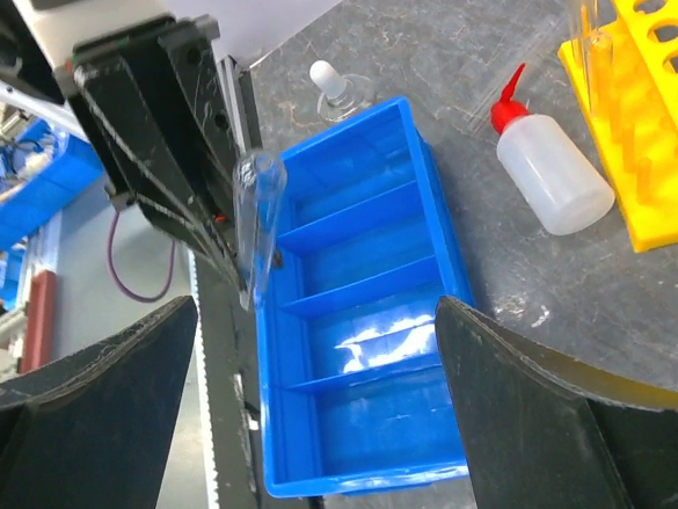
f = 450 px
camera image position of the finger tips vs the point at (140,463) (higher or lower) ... Higher.
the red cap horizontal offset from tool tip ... Right: 182 millimetres.
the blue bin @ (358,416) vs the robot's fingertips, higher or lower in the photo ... Lower.
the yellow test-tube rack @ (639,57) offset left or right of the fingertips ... Right: 250 millimetres.
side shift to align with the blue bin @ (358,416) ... Right: 39 millimetres.
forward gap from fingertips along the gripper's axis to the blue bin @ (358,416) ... 79 millimetres.
